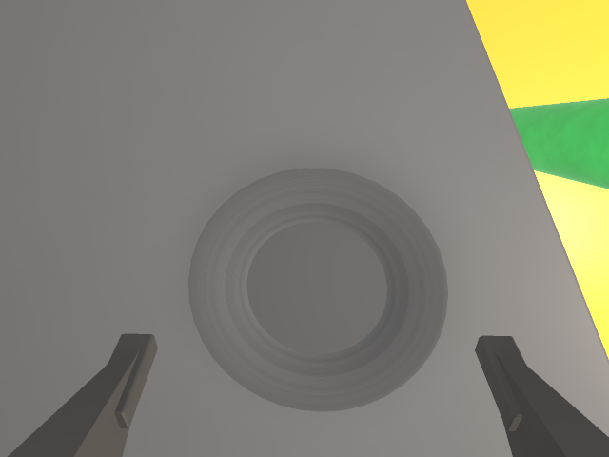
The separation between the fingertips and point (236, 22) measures 22.6 centimeters.
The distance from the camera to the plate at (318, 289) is 30.9 centimeters.
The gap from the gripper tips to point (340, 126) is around 18.5 centimeters.
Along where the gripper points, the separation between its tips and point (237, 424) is 10.8 centimeters.
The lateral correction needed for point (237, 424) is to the left.
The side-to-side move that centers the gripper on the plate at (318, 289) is 0.5 centimeters to the right.
